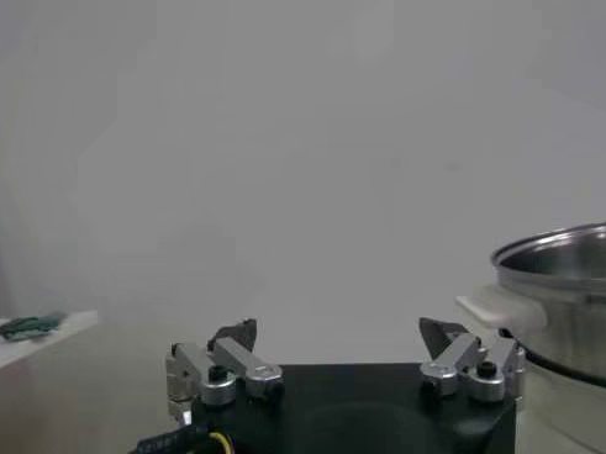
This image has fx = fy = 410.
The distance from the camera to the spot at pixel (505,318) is 30.6 centimetres.
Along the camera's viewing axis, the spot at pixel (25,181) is 73.7 centimetres out.
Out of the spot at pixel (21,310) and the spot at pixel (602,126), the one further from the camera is the spot at pixel (21,310).
